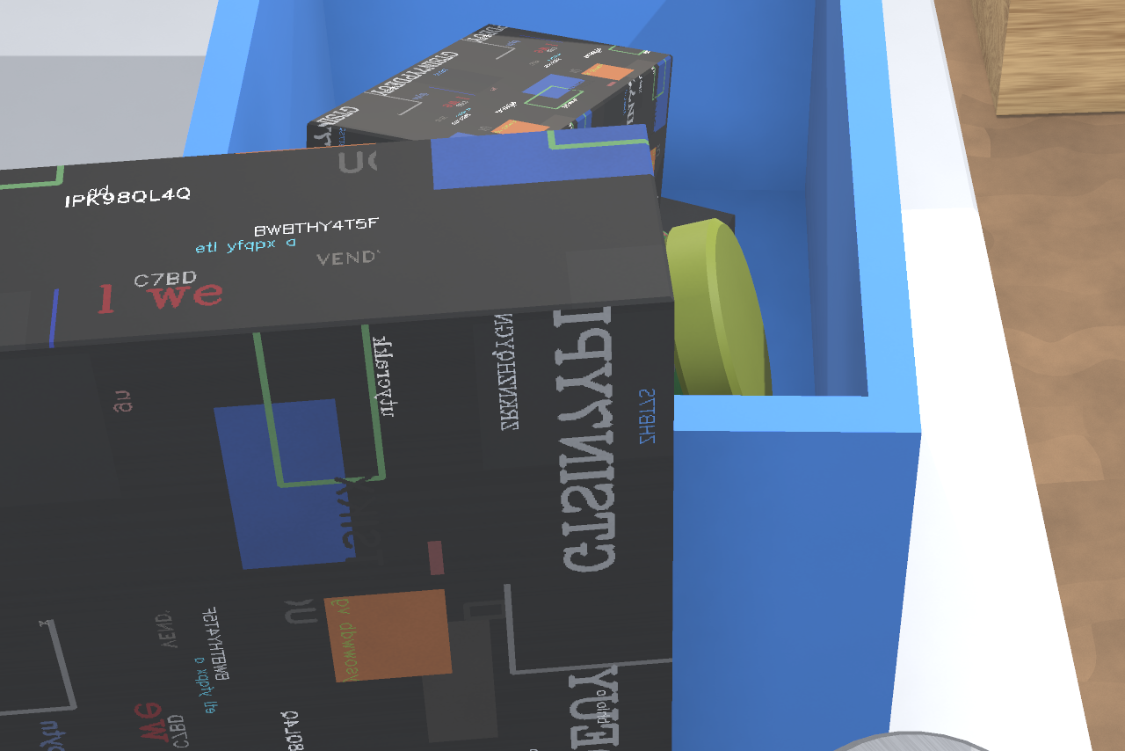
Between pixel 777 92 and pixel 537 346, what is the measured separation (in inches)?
16.73

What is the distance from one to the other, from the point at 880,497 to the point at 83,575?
0.207m

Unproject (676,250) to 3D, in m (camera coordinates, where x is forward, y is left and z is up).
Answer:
(0.642, -0.030, 0.033)

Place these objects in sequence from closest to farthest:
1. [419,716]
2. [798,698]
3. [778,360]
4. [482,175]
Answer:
1. [482,175]
2. [419,716]
3. [798,698]
4. [778,360]

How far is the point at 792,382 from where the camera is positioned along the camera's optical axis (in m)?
0.854

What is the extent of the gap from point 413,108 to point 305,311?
0.246 metres

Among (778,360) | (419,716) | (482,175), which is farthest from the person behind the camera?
(778,360)

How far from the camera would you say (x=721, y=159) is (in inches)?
36.14

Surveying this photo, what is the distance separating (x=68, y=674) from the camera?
550 millimetres

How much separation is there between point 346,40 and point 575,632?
38.5cm

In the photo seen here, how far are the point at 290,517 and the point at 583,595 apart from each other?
0.070m

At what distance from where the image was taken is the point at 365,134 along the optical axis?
2.287ft

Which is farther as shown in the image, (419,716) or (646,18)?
(646,18)

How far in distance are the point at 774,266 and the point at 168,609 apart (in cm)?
40.6

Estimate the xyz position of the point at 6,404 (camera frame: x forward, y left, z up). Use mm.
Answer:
(489, 111, -6)

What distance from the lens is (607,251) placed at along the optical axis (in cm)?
49.4

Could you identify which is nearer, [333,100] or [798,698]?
[798,698]

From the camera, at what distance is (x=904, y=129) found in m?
0.956

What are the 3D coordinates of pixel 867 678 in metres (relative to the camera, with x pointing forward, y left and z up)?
(0.674, -0.084, -0.083)

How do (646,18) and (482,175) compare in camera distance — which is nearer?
(482,175)

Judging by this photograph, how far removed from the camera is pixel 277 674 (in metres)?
0.556

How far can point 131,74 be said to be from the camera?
3.264ft

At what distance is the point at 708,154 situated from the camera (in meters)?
0.916
